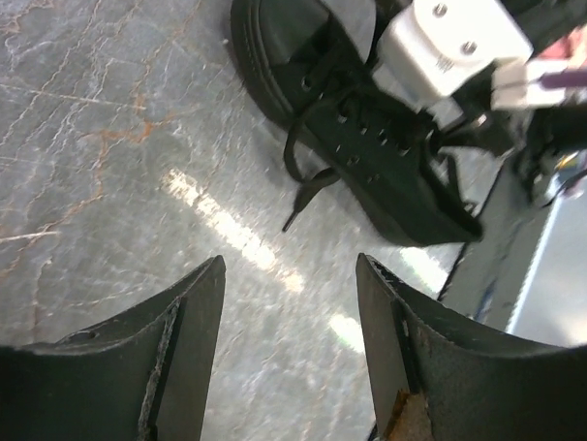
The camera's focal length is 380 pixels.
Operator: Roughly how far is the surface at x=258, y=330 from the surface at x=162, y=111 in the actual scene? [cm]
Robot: roughly 16.4 cm
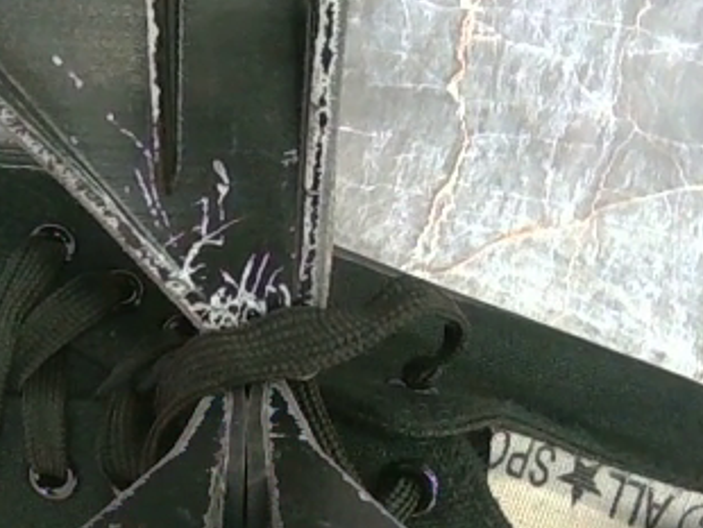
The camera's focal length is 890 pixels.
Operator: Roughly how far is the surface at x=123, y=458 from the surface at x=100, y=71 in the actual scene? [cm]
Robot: roughly 7.3 cm
